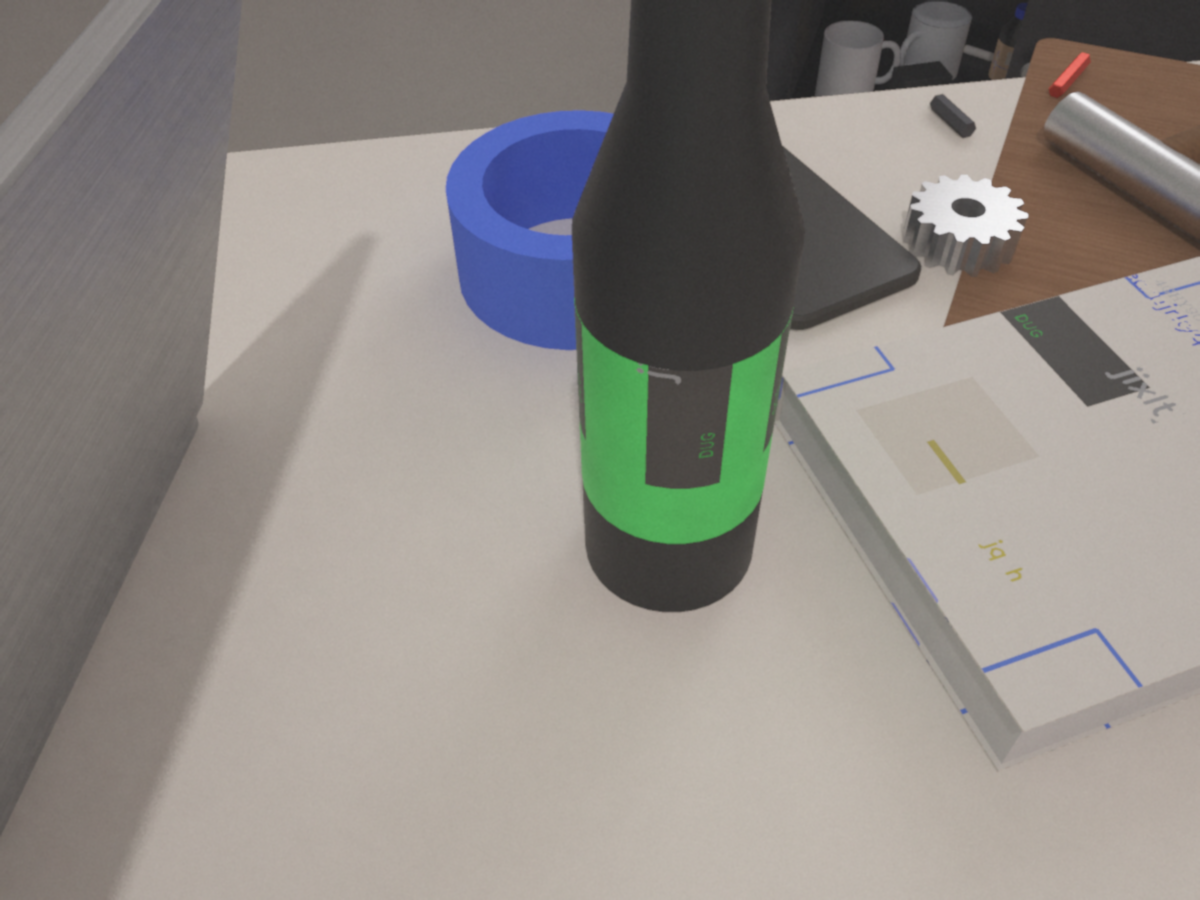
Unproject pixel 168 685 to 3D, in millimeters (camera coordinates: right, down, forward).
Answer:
(-140, 76, 338)

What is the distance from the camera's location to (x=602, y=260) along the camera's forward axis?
0.833 ft

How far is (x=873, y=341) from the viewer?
1.440 ft

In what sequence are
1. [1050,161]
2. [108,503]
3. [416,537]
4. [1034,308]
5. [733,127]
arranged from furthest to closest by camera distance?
1. [1050,161]
2. [1034,308]
3. [416,537]
4. [108,503]
5. [733,127]

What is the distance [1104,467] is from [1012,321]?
7.5 centimetres

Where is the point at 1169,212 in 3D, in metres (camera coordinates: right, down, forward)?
(0.261, -0.109, 0.476)

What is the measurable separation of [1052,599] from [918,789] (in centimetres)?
7.2

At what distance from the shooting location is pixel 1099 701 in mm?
299

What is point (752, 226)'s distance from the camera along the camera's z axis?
0.243m

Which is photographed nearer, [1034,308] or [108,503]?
[108,503]

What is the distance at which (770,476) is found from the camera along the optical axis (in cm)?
39.1

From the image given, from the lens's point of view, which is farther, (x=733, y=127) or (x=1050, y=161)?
(x=1050, y=161)

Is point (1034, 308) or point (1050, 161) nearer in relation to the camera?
point (1034, 308)

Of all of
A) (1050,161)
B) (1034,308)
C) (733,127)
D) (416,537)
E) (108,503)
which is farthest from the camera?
(1050,161)

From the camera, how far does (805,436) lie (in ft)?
1.274

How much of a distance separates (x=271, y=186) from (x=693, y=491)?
1.055 feet

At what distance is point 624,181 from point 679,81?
0.092 ft

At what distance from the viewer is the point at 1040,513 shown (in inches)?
13.53

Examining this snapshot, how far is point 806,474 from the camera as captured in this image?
1.286 ft

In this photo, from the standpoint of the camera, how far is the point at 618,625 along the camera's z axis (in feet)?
1.148

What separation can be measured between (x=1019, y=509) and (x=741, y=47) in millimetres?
197

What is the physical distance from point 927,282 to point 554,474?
0.196 meters

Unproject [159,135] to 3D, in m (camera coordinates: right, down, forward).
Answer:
(-0.105, -0.075, 0.248)
